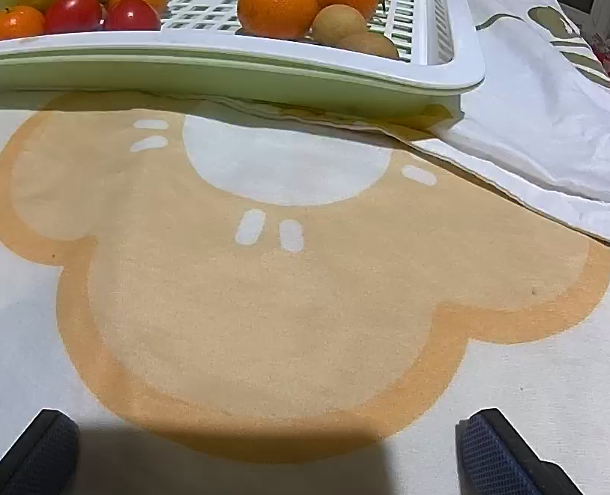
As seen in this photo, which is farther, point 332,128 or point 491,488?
point 332,128

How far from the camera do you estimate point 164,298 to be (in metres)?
0.131

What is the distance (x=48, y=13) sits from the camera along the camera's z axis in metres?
0.210

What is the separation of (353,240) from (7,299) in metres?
0.117

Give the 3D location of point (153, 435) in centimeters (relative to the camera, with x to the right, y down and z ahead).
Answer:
(-3.8, 4.7, 10.5)

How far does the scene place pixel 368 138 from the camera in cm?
18.6

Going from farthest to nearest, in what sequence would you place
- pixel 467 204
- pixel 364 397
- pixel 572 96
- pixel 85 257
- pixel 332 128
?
pixel 572 96
pixel 332 128
pixel 467 204
pixel 85 257
pixel 364 397

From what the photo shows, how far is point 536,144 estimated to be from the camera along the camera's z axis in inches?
7.53

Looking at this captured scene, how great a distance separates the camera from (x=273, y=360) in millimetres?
121

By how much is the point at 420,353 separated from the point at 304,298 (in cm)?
3.7

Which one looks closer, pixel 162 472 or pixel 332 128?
pixel 162 472

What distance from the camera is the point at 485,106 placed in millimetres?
205

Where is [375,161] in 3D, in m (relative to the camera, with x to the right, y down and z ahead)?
(0.028, -0.034, 0.178)

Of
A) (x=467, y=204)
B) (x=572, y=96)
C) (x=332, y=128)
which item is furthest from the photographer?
(x=572, y=96)

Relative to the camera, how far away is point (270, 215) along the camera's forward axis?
0.514 feet

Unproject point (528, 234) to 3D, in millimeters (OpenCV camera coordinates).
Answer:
(84, -6, 159)

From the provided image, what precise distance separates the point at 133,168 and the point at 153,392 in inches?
3.58

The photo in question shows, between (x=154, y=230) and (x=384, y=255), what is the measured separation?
76 mm

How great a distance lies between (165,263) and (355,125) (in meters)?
0.096

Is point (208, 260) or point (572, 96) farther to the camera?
point (572, 96)

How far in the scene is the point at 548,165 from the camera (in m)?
0.178

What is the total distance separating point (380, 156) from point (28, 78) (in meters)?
0.184

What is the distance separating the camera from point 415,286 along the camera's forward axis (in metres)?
0.141
